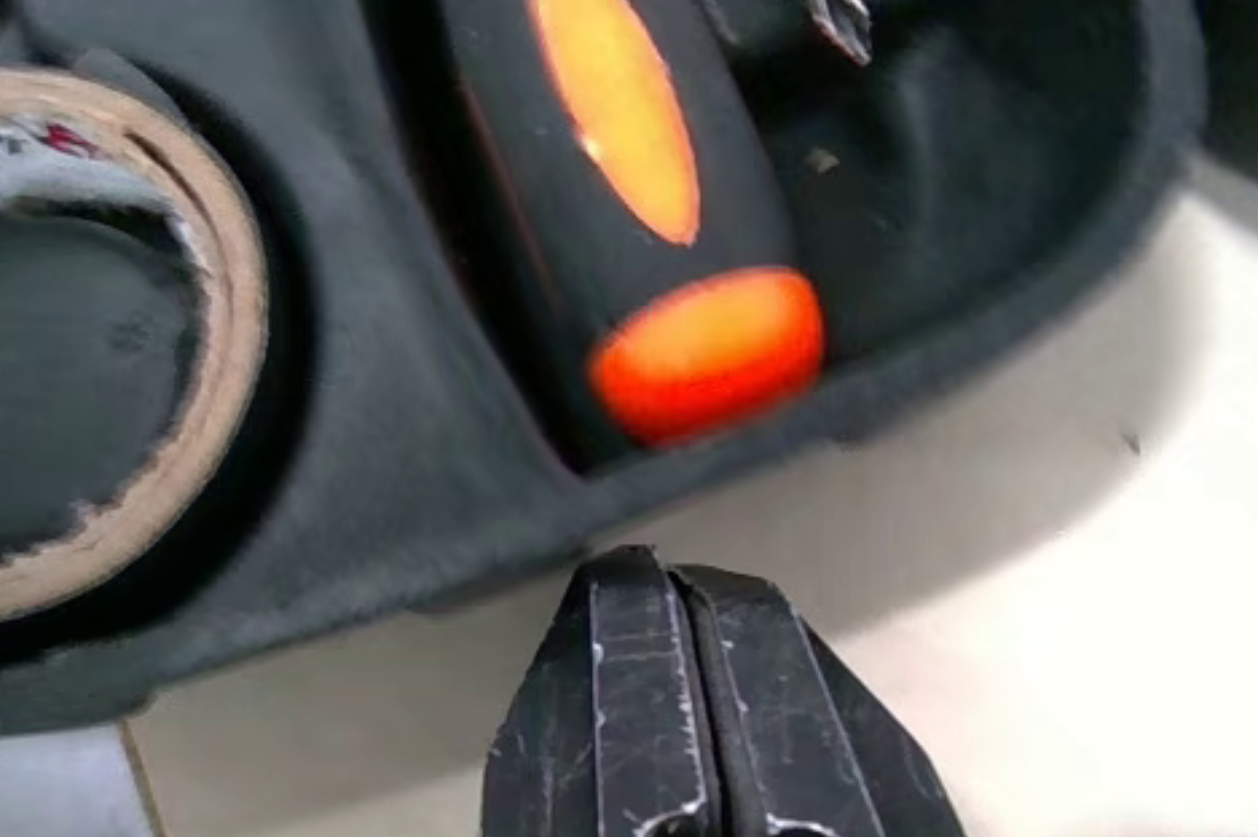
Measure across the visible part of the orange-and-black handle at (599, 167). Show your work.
Physical size: about 2.5 cm
Edges: (500, 198), (748, 121)
Size in pixels = sqrt((748 - 500)^2 + (198 - 121)^2) = 260 px
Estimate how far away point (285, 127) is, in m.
0.10
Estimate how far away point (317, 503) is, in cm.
9.6
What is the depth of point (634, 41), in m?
0.10
